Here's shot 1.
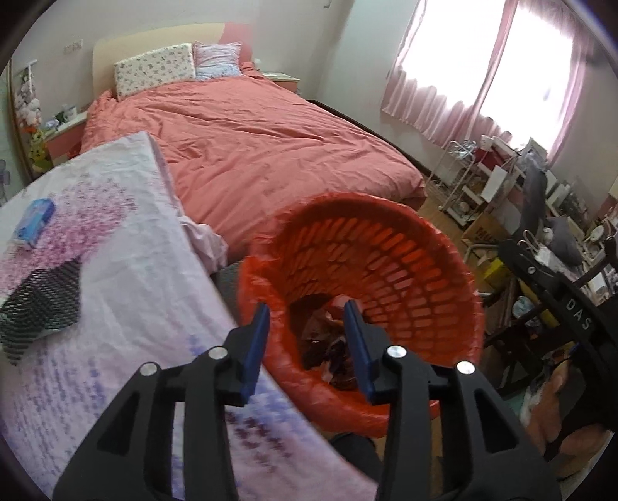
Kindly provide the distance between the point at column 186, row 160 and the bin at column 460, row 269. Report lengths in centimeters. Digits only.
77.6
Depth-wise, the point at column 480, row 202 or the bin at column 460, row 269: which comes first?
bin at column 460, row 269
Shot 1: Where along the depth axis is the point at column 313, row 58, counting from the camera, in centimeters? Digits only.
211.8
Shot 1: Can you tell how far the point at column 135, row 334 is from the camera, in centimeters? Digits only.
12.9
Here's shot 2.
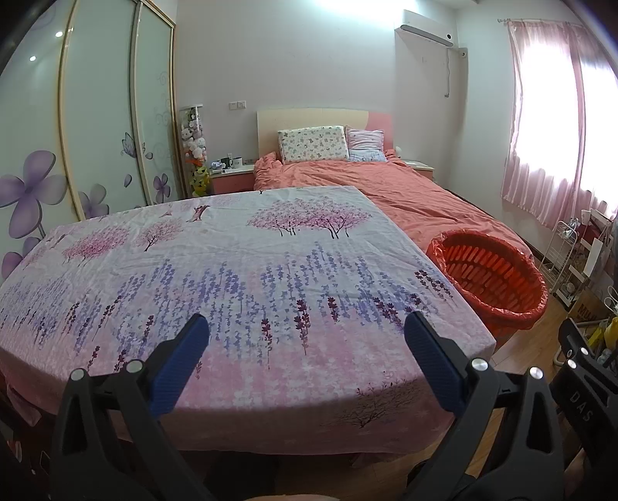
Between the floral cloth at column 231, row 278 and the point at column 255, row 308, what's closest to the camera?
point at column 255, row 308
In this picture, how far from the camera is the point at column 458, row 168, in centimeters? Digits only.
259.5
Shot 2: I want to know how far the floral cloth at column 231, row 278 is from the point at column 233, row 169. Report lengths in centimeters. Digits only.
202.6
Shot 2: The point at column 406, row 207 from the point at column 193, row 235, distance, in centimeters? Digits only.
112.4
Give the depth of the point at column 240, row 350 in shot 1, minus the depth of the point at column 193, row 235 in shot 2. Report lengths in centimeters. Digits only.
-34.9
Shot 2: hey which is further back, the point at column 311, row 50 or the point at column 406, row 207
point at column 311, row 50
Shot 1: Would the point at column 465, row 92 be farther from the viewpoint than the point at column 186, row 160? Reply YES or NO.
YES.
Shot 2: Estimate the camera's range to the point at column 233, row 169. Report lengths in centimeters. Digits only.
207.5
